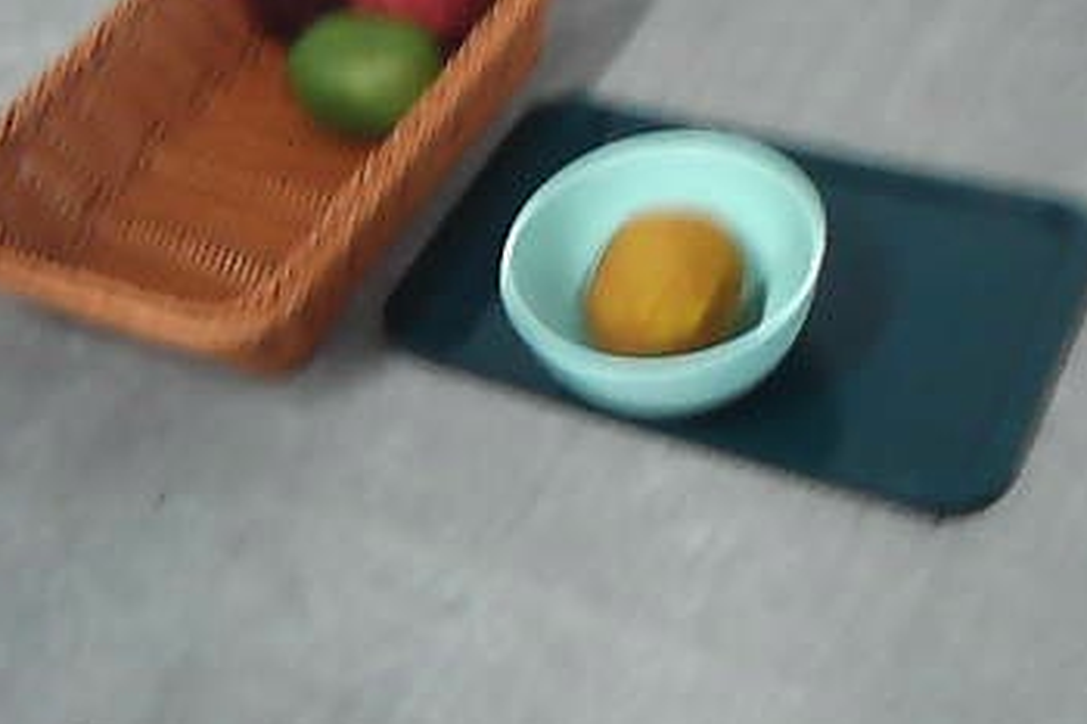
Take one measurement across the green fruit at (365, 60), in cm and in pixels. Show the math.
Actual span ≈ 5.6 cm
Opposite edges: (315, 116), (401, 21)
Span in pixels = √((401 - 315)² + (116 - 21)²) = 128 px
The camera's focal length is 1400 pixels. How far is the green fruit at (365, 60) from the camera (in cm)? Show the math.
Distance from the camera = focal length × actual span / span in pixels = 1400 × 5.6 / 128 = 61.2 cm
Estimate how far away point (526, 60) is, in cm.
66.2
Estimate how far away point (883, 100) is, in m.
0.629
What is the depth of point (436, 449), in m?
0.551
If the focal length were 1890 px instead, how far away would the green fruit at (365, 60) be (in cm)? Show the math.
Distance from the camera = focal length × actual span / span in pixels = 1890 × 5.6 / 128 = 82.7 cm
